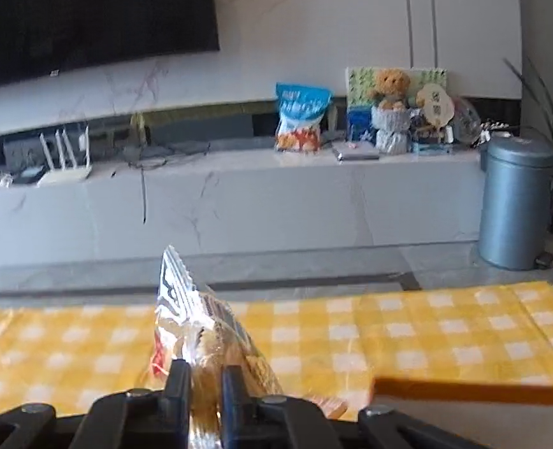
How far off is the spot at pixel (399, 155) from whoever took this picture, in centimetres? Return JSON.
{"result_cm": 161.8}

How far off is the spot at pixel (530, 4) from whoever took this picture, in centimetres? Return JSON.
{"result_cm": 160.7}

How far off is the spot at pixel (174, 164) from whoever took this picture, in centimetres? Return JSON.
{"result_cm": 163.6}

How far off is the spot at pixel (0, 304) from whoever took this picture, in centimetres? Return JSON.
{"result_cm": 142.0}

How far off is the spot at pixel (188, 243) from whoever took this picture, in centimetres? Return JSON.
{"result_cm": 164.1}

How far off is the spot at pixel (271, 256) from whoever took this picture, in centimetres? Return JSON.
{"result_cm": 165.8}

